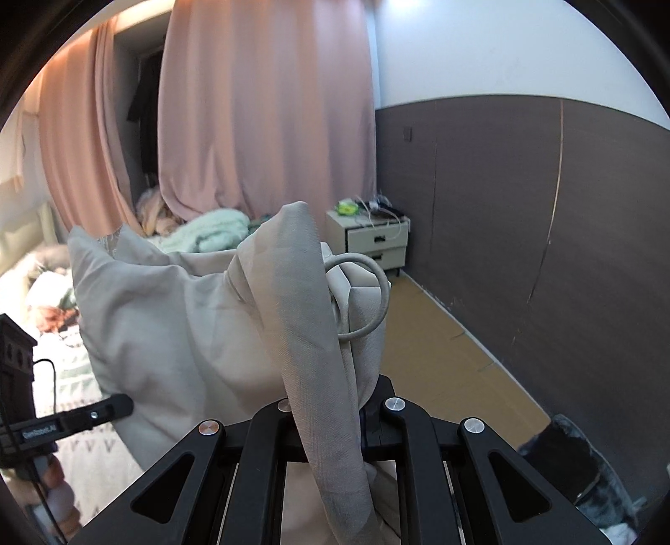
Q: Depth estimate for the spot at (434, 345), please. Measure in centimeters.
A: Approx. 120 cm.
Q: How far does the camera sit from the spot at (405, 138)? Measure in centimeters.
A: Approx. 142 cm.
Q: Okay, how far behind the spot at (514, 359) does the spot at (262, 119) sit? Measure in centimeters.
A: Approx. 34 cm.
